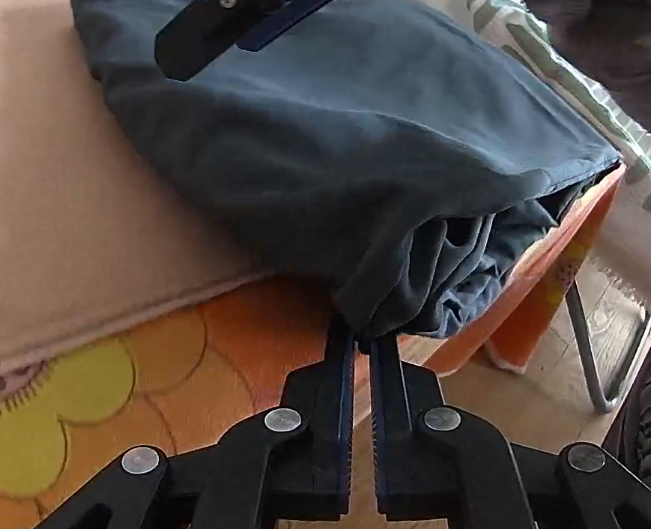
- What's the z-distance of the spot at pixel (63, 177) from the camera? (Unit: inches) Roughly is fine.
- 6 inches
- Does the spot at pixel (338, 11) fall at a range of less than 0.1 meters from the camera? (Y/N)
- N
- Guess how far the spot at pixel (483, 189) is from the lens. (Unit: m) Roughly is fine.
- 0.13 meters
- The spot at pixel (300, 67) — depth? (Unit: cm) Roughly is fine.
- 21 centimeters
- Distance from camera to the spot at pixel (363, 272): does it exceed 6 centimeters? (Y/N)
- Y
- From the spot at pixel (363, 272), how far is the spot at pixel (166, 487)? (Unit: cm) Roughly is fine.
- 8 centimeters
